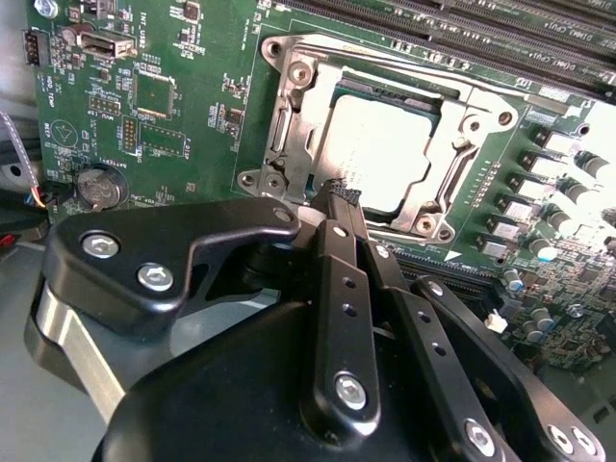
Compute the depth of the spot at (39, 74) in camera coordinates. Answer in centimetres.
15.6

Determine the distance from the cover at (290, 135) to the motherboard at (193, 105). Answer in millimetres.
42

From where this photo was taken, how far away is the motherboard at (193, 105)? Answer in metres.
0.157

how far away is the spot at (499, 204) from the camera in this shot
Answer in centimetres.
16.6

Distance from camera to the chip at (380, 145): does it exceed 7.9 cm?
Yes

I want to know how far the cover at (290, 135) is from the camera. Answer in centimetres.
15.3

